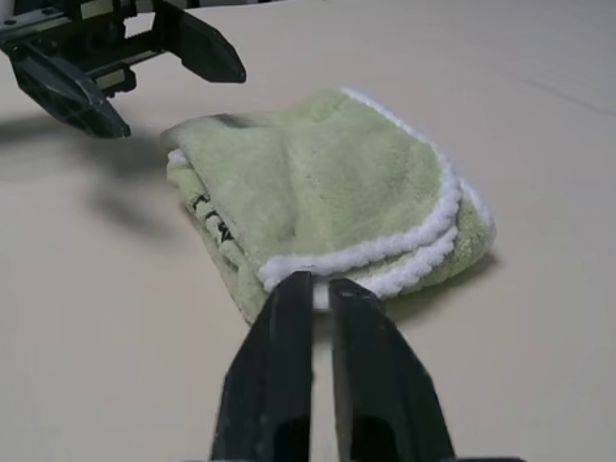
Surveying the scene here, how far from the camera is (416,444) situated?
0.08 metres

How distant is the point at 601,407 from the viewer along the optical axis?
0.624ft

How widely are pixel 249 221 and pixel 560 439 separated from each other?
0.14 meters

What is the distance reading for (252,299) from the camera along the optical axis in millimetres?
210

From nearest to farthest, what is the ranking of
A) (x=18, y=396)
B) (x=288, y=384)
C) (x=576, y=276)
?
(x=288, y=384) < (x=18, y=396) < (x=576, y=276)

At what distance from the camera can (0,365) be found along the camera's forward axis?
17.6cm

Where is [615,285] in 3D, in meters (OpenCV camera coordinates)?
(0.145, 0.026, 0.253)

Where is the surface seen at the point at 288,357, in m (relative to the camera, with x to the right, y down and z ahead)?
(-0.004, 0.023, 0.091)

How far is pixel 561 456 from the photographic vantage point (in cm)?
17.0

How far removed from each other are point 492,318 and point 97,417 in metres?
0.16

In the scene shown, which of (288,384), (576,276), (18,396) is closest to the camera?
(288,384)

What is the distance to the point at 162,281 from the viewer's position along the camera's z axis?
0.731ft

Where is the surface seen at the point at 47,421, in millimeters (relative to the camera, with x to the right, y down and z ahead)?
(-86, 63, 160)

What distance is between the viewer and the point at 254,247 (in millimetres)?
215

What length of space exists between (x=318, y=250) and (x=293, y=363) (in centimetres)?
13.3

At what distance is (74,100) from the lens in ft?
0.76

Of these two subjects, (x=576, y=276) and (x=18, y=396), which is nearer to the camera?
(x=18, y=396)

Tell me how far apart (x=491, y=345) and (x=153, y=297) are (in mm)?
141

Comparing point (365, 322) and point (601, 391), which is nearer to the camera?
point (365, 322)

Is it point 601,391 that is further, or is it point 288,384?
point 601,391

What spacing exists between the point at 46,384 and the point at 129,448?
0.137 ft

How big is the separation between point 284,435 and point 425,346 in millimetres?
138

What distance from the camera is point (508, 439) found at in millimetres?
173
